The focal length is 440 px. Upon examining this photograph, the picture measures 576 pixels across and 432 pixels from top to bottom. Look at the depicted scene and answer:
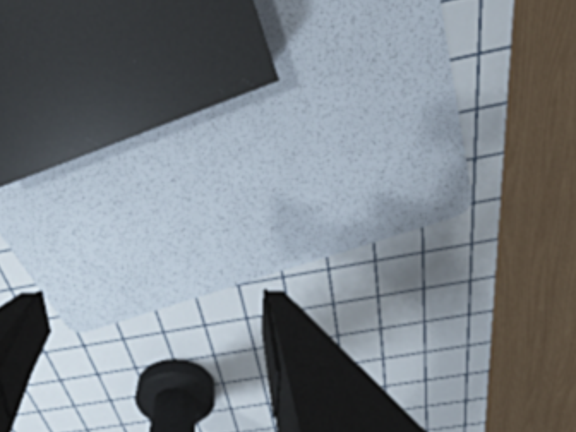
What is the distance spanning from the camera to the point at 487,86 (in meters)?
0.382

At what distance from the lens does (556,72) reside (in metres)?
1.068

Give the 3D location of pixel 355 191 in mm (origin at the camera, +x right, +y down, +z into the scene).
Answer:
(55, -24, 413)

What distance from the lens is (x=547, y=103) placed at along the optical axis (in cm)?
110.4

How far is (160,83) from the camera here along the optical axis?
0.284 meters

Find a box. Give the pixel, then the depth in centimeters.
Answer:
[54,12], 25.0 centimeters

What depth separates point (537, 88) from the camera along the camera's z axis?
108.0 cm

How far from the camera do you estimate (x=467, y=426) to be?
1.999 ft

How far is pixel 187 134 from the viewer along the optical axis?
0.359 meters

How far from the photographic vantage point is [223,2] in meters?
0.266
